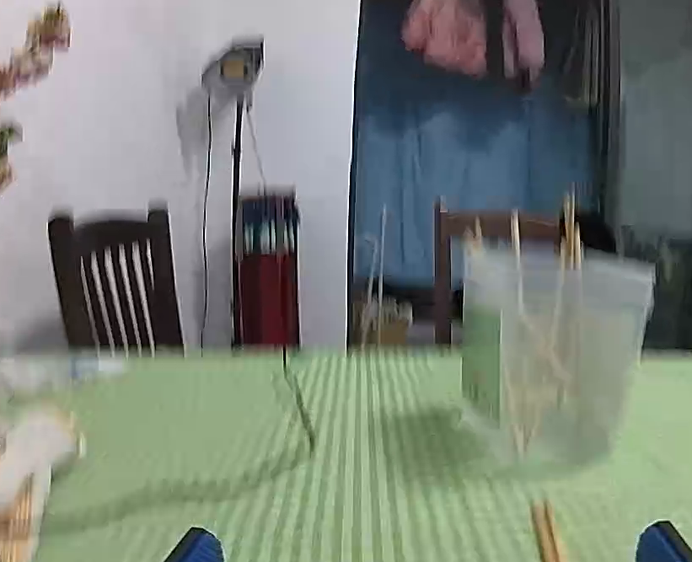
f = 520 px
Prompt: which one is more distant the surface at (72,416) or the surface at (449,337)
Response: The surface at (449,337).

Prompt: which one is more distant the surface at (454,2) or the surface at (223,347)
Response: The surface at (454,2).

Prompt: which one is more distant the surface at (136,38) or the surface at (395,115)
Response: The surface at (395,115).

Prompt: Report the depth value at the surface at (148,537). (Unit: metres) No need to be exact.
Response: 0.3m.

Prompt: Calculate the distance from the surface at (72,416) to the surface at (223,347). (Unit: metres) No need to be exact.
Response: 1.4m.

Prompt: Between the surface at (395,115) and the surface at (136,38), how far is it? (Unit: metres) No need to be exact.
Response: 2.1m.

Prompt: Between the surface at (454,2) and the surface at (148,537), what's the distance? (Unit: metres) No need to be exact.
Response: 2.8m.

